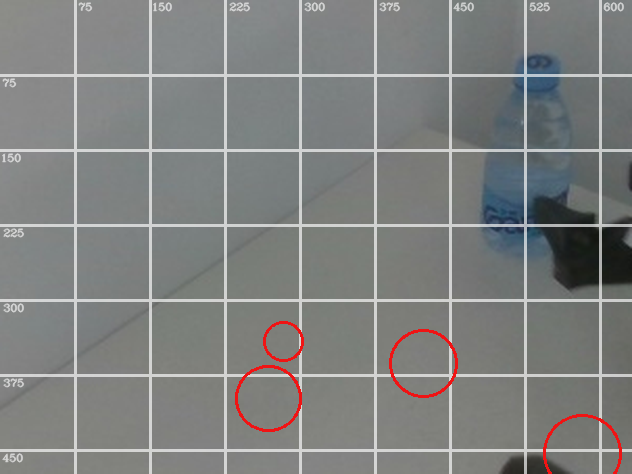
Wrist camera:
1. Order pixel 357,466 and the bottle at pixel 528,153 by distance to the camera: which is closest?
pixel 357,466
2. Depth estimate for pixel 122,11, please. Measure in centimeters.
approximately 63.6 cm
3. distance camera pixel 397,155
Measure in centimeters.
approximately 91.2 cm
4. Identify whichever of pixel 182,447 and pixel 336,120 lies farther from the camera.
pixel 336,120
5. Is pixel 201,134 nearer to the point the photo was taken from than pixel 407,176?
yes
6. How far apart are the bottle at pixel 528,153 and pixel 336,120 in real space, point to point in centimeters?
approximately 18.4 cm
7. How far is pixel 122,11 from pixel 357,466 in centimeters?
approximately 34.6 cm
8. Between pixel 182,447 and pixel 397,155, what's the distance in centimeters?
approximately 37.8 cm
